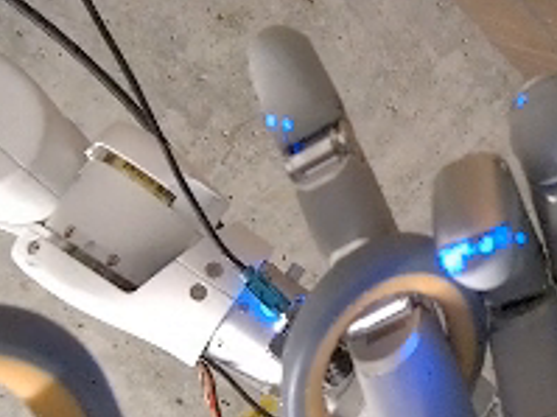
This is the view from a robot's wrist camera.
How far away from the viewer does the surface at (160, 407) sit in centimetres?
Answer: 87.4 centimetres
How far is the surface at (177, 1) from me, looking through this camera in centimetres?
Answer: 73.8 centimetres
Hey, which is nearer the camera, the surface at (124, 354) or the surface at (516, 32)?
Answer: the surface at (516, 32)
